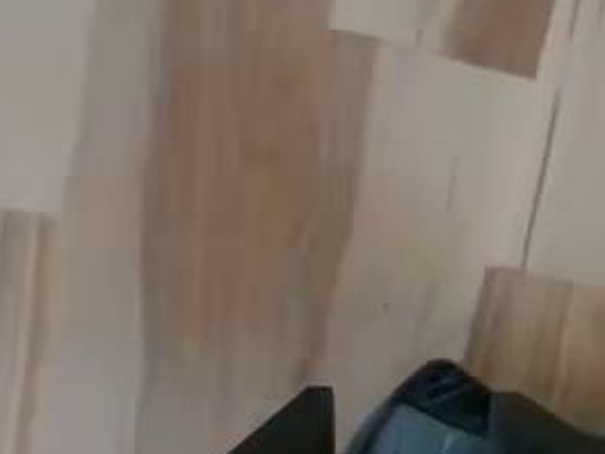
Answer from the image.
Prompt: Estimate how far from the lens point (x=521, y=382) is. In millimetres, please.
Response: I'd estimate 162 millimetres.

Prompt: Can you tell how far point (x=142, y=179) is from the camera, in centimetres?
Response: Estimated at 14.9 centimetres.

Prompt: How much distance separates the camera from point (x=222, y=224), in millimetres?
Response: I'd estimate 152 millimetres.

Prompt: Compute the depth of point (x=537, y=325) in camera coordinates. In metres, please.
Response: Its depth is about 0.160 metres.

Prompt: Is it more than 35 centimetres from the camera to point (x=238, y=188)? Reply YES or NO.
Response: NO.

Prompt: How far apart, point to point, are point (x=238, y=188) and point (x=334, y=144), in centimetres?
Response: 2.1 centimetres or so.

